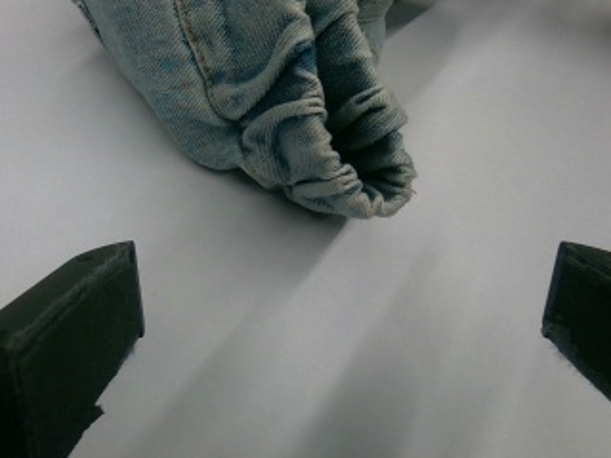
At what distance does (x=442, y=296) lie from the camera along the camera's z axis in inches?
5.97

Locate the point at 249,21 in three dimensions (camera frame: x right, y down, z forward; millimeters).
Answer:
(-17, -61, 122)

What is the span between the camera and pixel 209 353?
126mm

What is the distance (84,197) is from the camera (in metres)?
0.151

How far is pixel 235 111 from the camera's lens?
0.454ft

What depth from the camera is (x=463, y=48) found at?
0.855 ft

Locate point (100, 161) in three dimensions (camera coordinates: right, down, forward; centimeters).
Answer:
(-8.0, -2.7, 16.2)

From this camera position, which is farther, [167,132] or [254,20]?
[167,132]

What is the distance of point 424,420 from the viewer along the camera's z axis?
12.5 centimetres

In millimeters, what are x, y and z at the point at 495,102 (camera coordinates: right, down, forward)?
(107, -71, 232)

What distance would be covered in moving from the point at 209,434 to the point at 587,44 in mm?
345

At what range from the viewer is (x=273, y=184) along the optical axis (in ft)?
0.518

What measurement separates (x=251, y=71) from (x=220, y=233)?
0.057 meters

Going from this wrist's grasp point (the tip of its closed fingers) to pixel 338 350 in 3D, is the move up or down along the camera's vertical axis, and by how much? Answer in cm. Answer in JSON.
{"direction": "down", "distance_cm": 3.1}

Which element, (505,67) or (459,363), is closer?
(459,363)

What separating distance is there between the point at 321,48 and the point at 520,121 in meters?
0.149

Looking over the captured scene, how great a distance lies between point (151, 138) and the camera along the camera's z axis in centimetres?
17.3

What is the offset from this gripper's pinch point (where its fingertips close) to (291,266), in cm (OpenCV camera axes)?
(-1.5, 0.6, 3.5)

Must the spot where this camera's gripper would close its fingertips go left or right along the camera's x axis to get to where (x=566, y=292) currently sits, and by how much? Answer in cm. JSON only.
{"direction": "right", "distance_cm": 3.9}

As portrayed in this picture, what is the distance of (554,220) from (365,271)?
98 millimetres

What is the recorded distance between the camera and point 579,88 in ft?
0.838

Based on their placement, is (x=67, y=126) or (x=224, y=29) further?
(x=67, y=126)

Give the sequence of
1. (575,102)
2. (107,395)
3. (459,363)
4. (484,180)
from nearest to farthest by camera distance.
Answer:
1. (107,395)
2. (459,363)
3. (484,180)
4. (575,102)

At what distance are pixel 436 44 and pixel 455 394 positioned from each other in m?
0.212

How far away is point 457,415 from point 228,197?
0.359 ft

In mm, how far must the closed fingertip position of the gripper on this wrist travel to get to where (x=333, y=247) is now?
43

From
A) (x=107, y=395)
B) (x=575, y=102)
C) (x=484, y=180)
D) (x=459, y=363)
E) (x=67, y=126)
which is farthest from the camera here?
(x=575, y=102)
